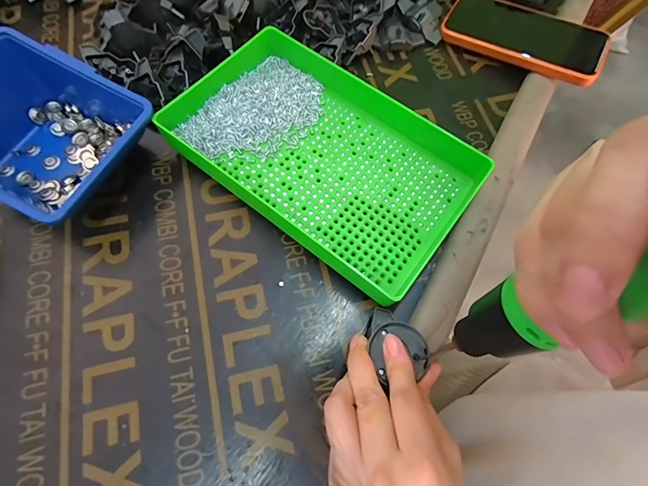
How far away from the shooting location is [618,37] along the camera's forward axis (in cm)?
148.3

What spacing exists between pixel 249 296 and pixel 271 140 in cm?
13.8

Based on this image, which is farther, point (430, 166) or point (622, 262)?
point (430, 166)

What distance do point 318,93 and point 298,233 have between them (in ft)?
0.469

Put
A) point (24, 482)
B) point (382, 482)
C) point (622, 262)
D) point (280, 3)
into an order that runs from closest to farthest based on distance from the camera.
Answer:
1. point (622, 262)
2. point (382, 482)
3. point (24, 482)
4. point (280, 3)

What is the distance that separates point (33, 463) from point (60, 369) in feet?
0.188

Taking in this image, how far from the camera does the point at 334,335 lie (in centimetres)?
26.3

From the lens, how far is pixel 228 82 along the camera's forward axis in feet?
1.068

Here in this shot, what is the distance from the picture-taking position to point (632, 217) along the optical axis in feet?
0.276

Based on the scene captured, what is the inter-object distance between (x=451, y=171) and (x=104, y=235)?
0.979 ft

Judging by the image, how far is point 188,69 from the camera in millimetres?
331

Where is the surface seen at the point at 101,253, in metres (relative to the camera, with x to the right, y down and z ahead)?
(-0.179, 0.008, 0.280)

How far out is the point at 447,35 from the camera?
14.85 inches

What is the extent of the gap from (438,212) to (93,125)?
1.050 ft

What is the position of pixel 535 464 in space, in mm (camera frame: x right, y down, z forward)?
(143, 150, 234)

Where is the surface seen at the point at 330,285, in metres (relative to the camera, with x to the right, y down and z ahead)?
(0.005, 0.034, 0.277)

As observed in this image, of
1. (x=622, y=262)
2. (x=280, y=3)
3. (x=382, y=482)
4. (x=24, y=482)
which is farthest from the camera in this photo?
(x=280, y=3)

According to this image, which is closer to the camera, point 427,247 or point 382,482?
point 382,482

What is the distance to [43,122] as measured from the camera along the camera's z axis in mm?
319

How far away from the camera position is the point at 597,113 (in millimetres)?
1358

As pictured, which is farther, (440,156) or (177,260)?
(440,156)

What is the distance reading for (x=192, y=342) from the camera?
0.257 metres

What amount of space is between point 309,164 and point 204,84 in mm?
128
